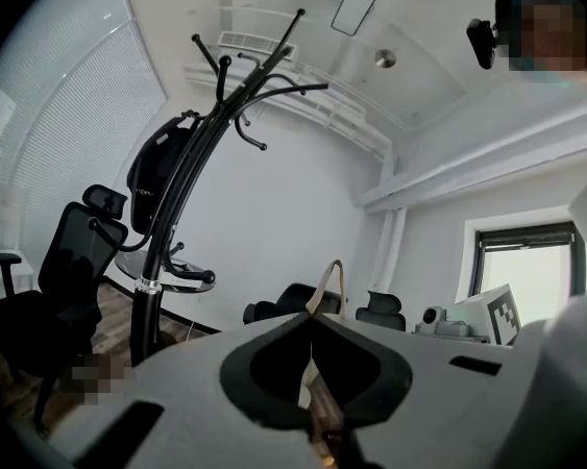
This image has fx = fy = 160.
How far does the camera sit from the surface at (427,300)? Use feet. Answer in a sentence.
The z-distance from the camera to the surface at (427,300) is 3.2 feet.

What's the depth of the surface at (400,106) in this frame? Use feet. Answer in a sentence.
From the lens, the surface at (400,106) is about 4.6 feet away.

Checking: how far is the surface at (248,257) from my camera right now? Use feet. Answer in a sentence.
From the viewpoint of this photo, the surface at (248,257) is 5.4 feet away.

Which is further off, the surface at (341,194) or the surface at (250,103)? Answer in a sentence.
Between the surface at (341,194) and the surface at (250,103), the object deeper in the scene is the surface at (341,194).

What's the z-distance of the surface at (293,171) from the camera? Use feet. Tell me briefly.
The depth at the surface at (293,171) is 6.0 feet.

